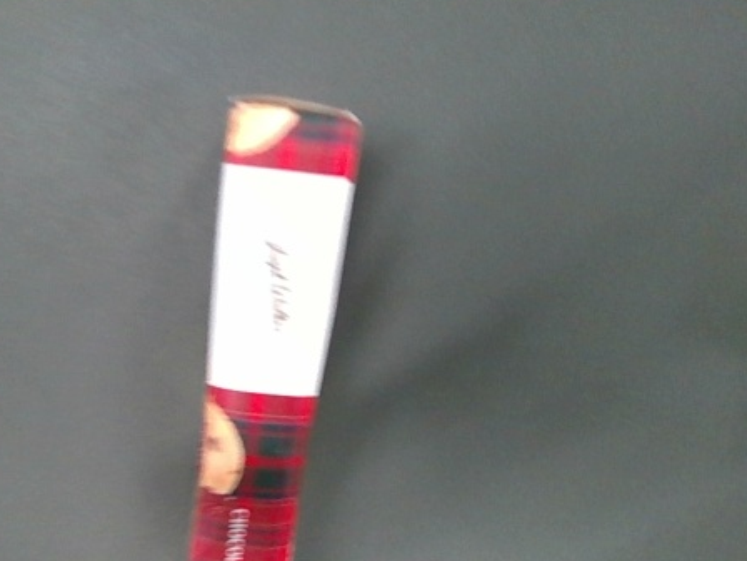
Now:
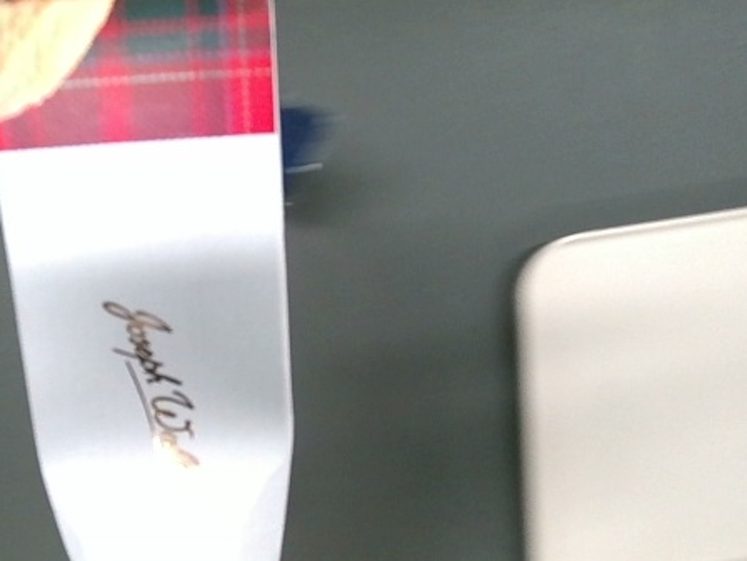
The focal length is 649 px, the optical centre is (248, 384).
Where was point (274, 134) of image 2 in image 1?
moved
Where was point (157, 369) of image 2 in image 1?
moved
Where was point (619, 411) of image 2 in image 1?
out of view
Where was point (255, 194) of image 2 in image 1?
moved
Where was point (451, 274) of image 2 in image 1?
out of view
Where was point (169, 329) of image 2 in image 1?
moved
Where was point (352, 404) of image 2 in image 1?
out of view
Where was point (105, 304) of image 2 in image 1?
moved
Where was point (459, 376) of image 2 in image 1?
out of view
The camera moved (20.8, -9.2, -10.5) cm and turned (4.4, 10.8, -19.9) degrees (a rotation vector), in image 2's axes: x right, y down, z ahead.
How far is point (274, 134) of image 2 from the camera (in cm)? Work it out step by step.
In image 1: it moved, so can't triangulate
Estimated depth ≈ 9.9 cm
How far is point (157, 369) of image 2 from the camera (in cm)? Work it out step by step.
In image 1: it moved, so can't triangulate
Estimated depth ≈ 10.4 cm
